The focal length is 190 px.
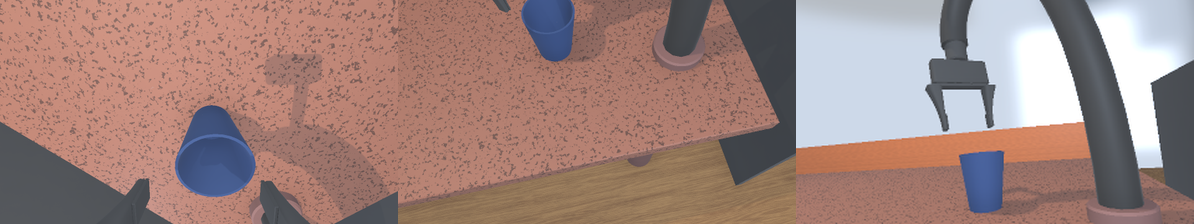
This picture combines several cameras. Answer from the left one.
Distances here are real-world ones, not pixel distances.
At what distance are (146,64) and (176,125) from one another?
0.318 feet

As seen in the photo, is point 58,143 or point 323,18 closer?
point 323,18

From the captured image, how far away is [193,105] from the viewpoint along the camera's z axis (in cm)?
27.0

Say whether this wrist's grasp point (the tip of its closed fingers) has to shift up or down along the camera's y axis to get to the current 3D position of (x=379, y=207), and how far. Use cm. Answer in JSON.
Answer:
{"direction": "down", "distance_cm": 18.2}

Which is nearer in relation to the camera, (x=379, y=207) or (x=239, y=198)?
(x=239, y=198)

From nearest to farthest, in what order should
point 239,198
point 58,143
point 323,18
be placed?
point 323,18 < point 58,143 < point 239,198

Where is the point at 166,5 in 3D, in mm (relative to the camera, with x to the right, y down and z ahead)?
(-37, -122, 218)

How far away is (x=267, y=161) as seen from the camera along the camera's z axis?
0.31m

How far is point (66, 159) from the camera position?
0.32 meters

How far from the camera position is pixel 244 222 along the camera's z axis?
37.5 cm

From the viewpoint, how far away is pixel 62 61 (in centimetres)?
24.7

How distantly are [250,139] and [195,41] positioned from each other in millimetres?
164

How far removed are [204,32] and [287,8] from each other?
0.10 metres

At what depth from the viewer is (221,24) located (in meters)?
0.23

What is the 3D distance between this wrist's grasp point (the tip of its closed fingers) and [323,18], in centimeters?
23.0

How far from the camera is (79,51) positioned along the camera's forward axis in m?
0.24

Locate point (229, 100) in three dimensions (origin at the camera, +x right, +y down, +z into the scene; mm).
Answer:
(42, -16, 266)

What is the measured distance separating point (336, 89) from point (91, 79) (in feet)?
1.08

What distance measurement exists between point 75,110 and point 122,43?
0.13 m

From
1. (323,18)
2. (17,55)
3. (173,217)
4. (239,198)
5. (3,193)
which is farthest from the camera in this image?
(3,193)

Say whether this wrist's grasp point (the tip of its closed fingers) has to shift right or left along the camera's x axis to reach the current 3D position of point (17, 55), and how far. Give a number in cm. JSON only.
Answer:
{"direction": "left", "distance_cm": 23.8}

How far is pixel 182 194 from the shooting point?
34.7 centimetres

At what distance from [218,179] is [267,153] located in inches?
4.54

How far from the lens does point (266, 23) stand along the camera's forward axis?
223 mm

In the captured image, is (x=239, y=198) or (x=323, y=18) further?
(x=239, y=198)

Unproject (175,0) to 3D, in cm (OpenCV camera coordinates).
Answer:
(-2.6, -12.6, 21.6)

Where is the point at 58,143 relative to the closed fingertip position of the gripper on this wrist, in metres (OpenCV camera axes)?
(-0.228, -0.008, 0.160)
